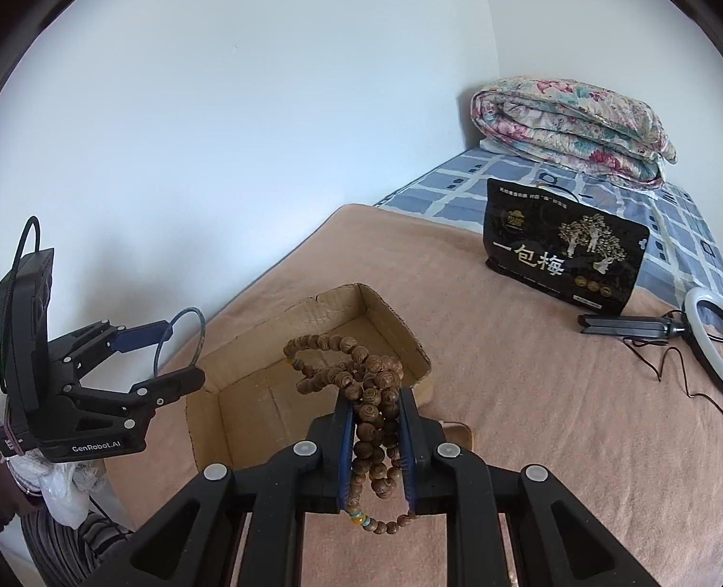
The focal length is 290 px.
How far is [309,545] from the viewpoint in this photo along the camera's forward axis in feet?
0.656

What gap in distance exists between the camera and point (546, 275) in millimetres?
353

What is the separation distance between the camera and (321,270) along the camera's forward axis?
507 millimetres

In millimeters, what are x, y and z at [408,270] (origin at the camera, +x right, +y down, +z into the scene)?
(75, -38, 464)

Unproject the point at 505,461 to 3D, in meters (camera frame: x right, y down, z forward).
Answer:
(0.141, 0.163, 0.225)

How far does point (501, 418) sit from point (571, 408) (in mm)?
87

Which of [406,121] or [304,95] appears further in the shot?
[406,121]

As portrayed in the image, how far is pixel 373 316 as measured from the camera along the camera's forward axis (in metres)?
0.380

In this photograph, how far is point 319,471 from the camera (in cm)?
6.9

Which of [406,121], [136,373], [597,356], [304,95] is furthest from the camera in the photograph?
[406,121]

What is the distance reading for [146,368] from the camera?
41.6cm

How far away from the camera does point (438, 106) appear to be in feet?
2.522

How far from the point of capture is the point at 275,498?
5.2 centimetres

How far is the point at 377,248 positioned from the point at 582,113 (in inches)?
31.62

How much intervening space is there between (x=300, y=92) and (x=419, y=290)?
44.0 centimetres

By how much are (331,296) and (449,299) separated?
16.6cm

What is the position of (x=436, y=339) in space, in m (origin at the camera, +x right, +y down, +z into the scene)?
(0.095, 0.057, 0.356)

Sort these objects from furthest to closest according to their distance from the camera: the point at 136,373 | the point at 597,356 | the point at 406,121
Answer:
the point at 406,121, the point at 136,373, the point at 597,356

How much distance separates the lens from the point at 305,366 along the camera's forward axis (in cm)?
13.9

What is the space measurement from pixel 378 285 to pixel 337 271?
88 millimetres

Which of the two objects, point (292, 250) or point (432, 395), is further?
point (292, 250)

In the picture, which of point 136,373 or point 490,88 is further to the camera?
point 490,88

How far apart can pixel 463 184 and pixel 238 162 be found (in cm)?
57.1
